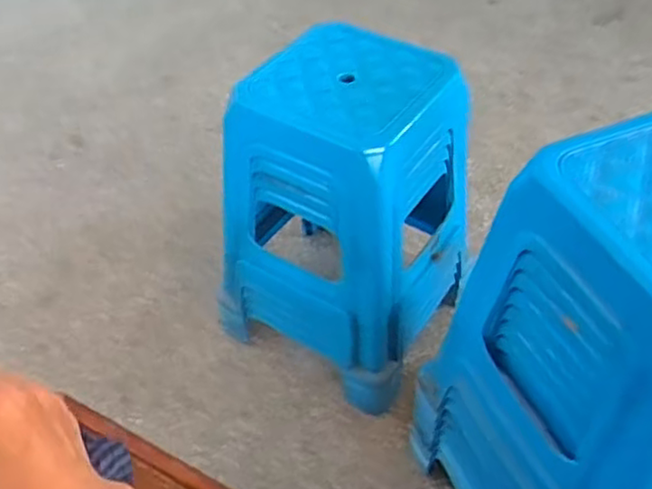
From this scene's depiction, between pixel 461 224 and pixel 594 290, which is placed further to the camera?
pixel 461 224

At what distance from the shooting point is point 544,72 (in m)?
1.923

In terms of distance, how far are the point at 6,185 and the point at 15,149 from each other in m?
0.155

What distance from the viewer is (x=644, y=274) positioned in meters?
0.582

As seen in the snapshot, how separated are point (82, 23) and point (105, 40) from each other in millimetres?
139

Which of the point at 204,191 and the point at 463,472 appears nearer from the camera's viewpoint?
the point at 463,472

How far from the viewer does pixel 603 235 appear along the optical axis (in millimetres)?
619

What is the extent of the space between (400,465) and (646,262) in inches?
27.31

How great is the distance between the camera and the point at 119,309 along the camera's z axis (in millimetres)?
1466

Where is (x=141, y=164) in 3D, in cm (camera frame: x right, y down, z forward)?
(-47.4, -20.5, 176.0)

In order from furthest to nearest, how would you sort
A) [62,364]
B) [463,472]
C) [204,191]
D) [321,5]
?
[321,5], [204,191], [62,364], [463,472]

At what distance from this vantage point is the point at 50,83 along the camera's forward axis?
2109 mm

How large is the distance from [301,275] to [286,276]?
3.0 centimetres

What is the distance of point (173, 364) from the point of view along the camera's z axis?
132.8 cm

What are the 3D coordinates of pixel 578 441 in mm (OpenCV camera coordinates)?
(269, 210, 729)

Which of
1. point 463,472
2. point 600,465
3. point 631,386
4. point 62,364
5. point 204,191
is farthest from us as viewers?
point 204,191

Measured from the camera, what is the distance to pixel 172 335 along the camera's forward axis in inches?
54.62

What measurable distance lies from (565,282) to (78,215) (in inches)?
50.87

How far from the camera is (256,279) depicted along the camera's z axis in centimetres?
117.9

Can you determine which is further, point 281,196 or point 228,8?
point 228,8

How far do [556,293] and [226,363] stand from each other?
0.769 meters

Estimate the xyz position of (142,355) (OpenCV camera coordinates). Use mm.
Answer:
(-361, 217, 1347)

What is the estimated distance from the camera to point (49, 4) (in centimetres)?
242.6
